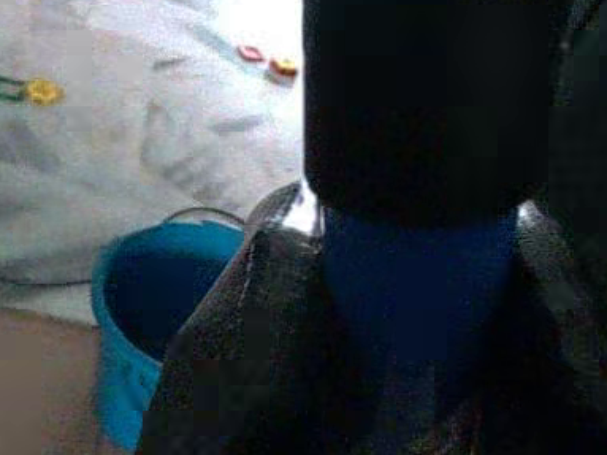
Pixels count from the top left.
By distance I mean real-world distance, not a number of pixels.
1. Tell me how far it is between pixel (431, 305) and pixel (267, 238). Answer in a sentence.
The distance is about 2.0 cm.
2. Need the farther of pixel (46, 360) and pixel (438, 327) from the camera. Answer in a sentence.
The farther one is pixel (46, 360).
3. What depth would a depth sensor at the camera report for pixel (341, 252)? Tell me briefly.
6.5 cm or so.
